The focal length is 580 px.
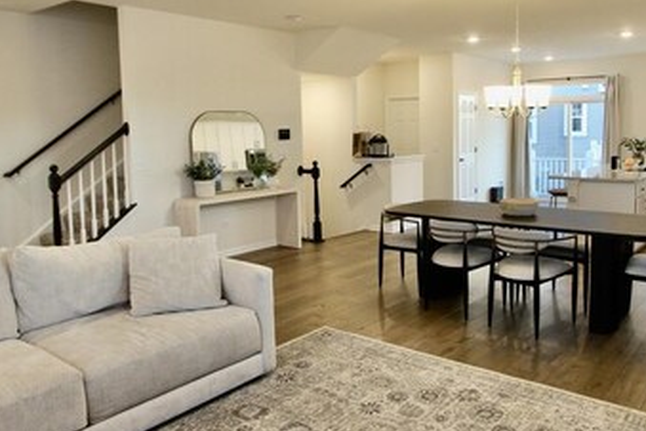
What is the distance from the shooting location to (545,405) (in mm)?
2811

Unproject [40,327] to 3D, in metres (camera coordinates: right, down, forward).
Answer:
(-1.37, 0.54, 3.06)

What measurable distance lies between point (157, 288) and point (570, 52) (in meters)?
7.62

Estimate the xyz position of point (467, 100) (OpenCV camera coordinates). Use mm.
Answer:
(2318, -1838, 8878)

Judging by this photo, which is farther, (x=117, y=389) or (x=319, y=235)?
(x=319, y=235)

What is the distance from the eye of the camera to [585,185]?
19.4ft

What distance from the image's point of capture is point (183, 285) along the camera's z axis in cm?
322

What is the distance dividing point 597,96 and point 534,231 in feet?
20.9

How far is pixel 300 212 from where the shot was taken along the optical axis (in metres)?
7.01

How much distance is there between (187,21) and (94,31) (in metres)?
1.14

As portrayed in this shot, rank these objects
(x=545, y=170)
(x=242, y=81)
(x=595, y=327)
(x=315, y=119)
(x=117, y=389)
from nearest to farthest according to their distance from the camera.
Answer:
(x=117, y=389)
(x=595, y=327)
(x=242, y=81)
(x=315, y=119)
(x=545, y=170)

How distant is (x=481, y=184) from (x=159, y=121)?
5629mm

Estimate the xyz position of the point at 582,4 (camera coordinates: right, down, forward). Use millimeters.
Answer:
(2462, -1997, 5132)

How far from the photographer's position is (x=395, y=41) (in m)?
7.12

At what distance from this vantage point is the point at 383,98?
9.69 metres

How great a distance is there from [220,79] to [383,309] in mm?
3163

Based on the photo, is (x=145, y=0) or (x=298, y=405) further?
(x=145, y=0)

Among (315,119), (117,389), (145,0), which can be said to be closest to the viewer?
(117,389)

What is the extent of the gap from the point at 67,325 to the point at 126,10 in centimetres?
335

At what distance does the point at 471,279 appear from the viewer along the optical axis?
5.14 m

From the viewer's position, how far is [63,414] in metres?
2.48

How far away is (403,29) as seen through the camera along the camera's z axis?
21.2 feet

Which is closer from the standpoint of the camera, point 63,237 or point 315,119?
point 63,237
